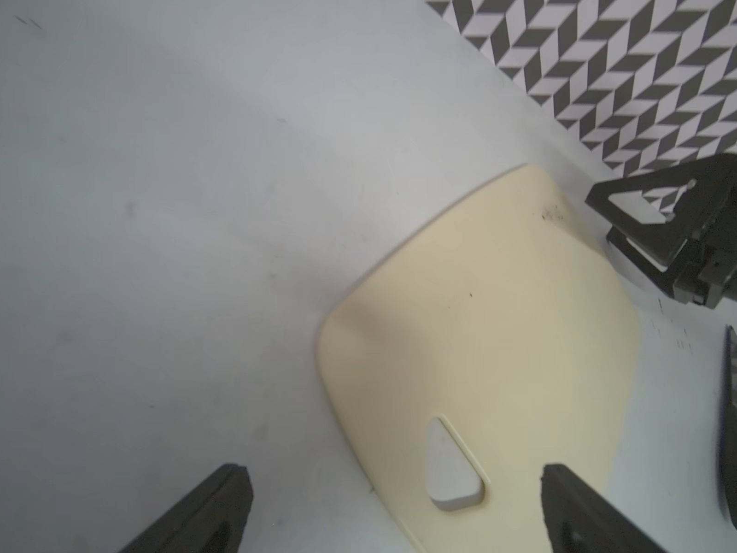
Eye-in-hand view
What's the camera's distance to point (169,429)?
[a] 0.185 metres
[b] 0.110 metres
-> b
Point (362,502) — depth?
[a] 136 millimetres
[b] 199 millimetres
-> a
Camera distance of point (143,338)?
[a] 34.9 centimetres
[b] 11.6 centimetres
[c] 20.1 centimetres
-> b
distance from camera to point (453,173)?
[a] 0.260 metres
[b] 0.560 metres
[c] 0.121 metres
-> a
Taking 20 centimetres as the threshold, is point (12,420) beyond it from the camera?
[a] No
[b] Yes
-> a
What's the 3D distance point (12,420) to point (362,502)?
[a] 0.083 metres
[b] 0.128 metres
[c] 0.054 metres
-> b
